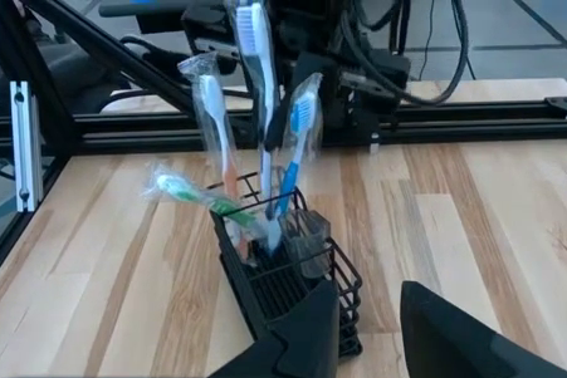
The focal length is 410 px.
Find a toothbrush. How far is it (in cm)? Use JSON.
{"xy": [303, 111], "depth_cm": 30.4}
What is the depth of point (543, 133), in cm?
57.5
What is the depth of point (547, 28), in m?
3.133
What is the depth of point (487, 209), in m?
0.480
